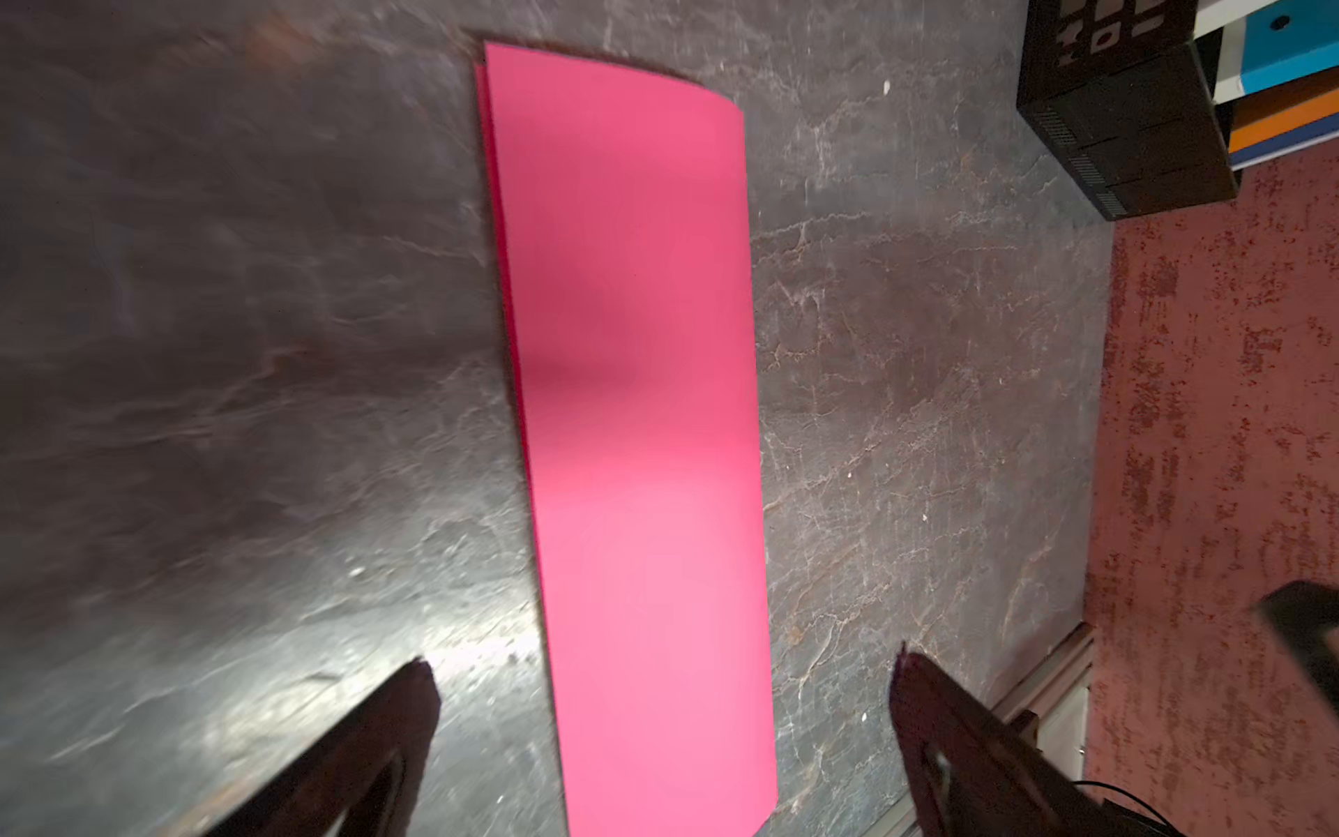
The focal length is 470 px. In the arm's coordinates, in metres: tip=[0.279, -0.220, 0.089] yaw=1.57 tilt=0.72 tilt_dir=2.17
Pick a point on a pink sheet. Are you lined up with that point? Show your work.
Pink sheet: pixel (616, 146)
Spot straight below the gripper: (525, 557)
Gap right in the image ≈ 0.037 m
Gap up in the image ≈ 0.135 m
Image right, in the arm's axes = (cos(yaw), sin(yaw)) = (cos(1.57), sin(1.57)) = (0.001, 1.000)
Image up, in the arm's axes = (-sin(yaw), cos(yaw)) = (-1.000, 0.001)
Move = gap right × image right + gap up × image up = 0.037 × (0.001, 1.000) + 0.135 × (-1.000, 0.001) = (-0.135, 0.037) m
Target = tip + move = (0.279, -0.220) + (-0.135, 0.037) = (0.144, -0.183) m
Distance to move = √((-0.135)² + 0.037²) = 0.140 m
Lined up (within 0.02 m)? 0.140 ≥ 0.02, so no
